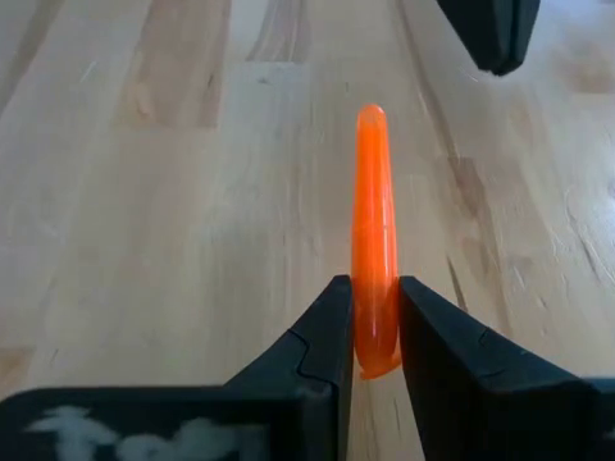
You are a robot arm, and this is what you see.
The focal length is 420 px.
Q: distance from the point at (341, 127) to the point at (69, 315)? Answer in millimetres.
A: 125 millimetres
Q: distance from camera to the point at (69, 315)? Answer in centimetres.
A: 13.7 centimetres
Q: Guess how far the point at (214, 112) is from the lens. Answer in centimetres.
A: 18.8 centimetres
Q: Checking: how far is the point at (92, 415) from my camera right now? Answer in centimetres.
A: 3.6 centimetres
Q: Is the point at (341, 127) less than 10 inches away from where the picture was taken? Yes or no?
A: yes
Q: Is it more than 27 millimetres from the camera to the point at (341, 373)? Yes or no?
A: yes
